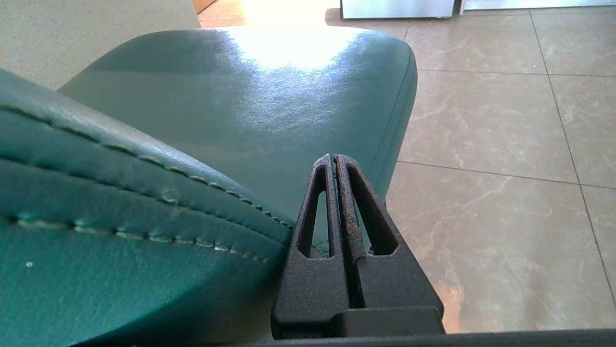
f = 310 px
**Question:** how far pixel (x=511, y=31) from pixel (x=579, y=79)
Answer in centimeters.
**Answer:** 47.0

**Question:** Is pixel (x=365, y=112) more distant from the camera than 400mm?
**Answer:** nope

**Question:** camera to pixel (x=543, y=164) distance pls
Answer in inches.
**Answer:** 36.6

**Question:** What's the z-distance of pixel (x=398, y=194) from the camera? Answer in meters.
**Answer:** 0.931

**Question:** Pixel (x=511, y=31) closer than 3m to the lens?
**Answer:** yep

